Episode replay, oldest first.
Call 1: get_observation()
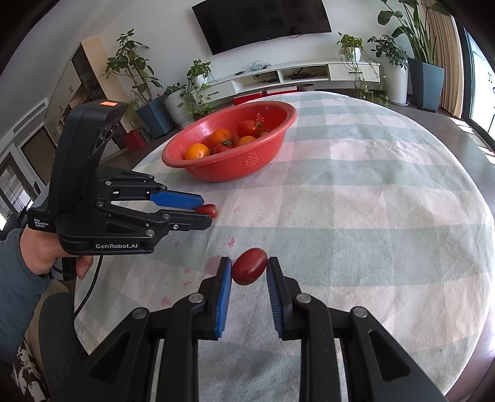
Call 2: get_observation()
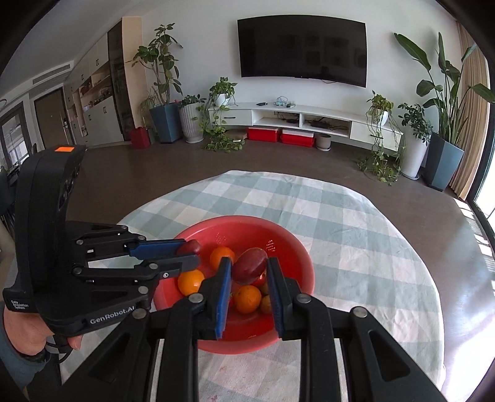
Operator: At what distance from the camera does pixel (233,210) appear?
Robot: Around 39.0 cm.
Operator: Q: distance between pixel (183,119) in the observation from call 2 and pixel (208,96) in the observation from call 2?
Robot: Around 45.2 cm.
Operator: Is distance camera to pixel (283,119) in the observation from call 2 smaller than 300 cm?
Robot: Yes.
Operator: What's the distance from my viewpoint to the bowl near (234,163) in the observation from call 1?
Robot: Around 20.2 cm.
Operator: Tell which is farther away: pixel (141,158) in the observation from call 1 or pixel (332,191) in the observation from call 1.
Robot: Pixel (141,158) in the observation from call 1.
